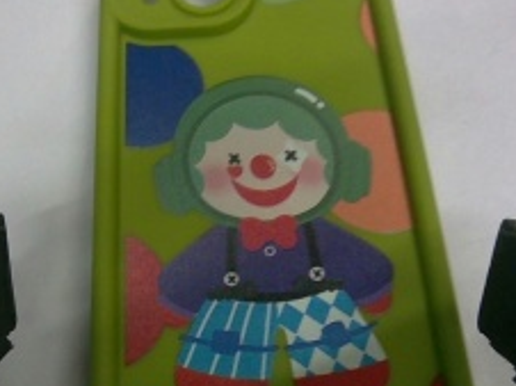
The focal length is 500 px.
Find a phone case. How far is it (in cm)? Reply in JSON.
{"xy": [279, 384], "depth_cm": 9.9}
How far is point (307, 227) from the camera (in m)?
0.11
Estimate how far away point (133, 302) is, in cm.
10.6
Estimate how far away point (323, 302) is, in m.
0.10
